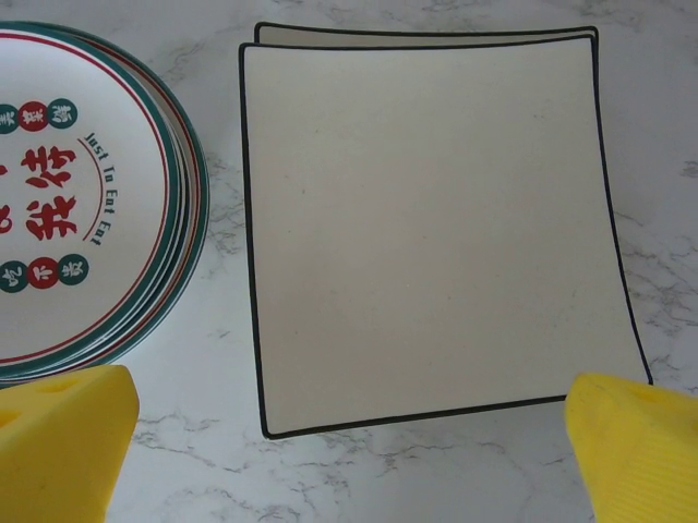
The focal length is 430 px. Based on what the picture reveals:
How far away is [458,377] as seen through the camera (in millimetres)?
236

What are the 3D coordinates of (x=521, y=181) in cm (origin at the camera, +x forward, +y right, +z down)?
(26.4, 10.8, -4.9)

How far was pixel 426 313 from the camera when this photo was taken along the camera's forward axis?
0.797 ft

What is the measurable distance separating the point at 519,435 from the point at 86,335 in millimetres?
251

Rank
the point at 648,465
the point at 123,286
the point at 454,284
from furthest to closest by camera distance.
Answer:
the point at 454,284 > the point at 123,286 > the point at 648,465

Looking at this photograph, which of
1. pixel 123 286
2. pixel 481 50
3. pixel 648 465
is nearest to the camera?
pixel 648 465

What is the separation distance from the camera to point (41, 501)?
6.9 centimetres

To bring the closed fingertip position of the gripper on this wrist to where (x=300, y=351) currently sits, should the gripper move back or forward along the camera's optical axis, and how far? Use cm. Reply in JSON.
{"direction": "forward", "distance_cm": 12.6}

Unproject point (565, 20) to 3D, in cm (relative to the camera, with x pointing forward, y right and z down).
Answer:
(29.6, 15.3, -16.8)

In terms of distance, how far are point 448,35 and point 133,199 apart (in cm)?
22.0

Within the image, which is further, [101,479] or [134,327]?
[134,327]

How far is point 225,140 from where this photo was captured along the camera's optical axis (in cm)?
26.6

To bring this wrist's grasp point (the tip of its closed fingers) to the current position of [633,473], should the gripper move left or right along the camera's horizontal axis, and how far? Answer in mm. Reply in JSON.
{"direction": "right", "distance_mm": 49}

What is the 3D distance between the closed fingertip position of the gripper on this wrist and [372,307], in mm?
144

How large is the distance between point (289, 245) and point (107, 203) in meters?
0.099

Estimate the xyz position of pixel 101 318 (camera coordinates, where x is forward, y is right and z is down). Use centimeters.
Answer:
(21.1, -12.3, 2.9)

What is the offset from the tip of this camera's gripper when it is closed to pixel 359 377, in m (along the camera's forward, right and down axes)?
(0.131, 0.005, 0.033)

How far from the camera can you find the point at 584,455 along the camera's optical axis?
0.089m

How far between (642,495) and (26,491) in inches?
3.96

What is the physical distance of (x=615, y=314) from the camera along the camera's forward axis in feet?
0.832

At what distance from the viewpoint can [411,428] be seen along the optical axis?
0.842 ft

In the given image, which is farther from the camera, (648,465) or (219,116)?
(219,116)

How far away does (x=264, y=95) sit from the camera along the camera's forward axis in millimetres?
243

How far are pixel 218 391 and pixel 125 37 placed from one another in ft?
0.752

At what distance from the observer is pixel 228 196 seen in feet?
0.862

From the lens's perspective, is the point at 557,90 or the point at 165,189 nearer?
the point at 165,189

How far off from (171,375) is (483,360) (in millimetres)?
180
